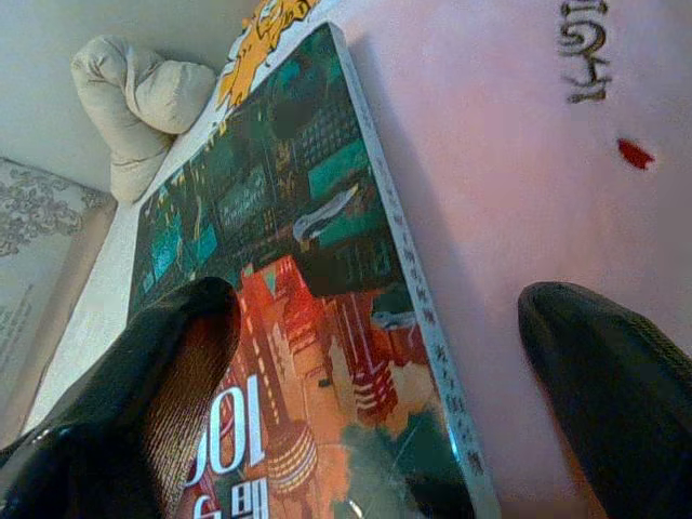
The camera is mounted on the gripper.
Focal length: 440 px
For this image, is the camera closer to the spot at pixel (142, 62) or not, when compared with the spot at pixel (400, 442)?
No
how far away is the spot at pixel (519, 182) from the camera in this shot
I'd estimate 4.7 inches.
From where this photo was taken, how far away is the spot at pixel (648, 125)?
Around 4.5 inches.
